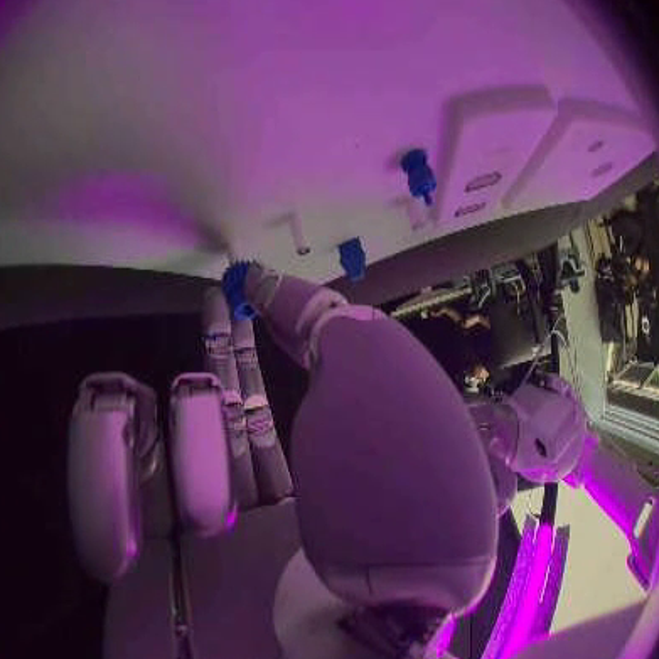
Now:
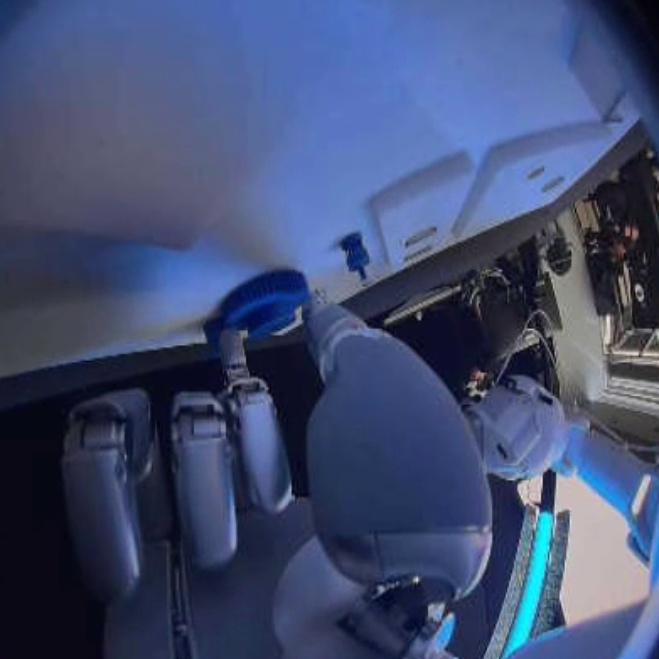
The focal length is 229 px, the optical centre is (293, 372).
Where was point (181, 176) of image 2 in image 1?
out of view
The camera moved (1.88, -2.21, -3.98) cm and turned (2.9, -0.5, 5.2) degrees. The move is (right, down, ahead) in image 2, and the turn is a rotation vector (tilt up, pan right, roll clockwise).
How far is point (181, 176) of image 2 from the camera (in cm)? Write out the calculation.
Same point in image 1: out of view, so can't triangulate
Depth ≈ 4.7 cm
